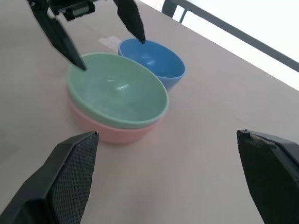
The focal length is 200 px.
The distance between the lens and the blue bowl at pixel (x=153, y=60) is 431 millimeters.
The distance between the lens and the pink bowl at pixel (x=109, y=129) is 240 millimeters.
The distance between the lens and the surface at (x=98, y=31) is 495 millimeters.
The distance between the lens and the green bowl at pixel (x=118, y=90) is 324 millimeters.
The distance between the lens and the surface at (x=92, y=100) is 295 millimeters.
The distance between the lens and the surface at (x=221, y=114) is 432 millimeters.
